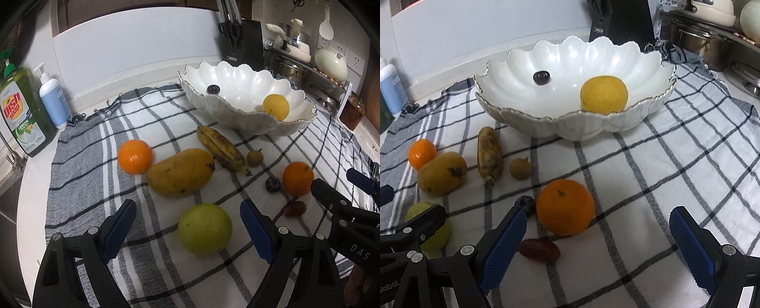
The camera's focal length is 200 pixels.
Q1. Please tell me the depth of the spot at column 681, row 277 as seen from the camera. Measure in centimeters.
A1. approximately 12.1 cm

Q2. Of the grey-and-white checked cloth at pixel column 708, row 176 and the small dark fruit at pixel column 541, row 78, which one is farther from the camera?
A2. the small dark fruit

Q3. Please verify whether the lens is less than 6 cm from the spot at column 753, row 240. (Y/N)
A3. N

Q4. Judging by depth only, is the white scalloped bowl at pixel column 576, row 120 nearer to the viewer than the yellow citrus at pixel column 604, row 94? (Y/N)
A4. Y

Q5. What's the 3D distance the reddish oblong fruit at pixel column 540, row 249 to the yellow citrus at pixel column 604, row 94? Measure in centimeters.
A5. approximately 17.6 cm

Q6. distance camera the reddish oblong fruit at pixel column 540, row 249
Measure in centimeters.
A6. approximately 14.1 cm

